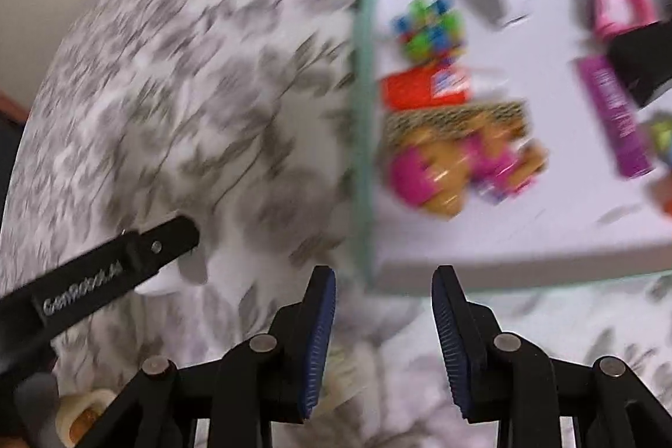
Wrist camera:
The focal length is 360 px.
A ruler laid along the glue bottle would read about 75 millimetres.
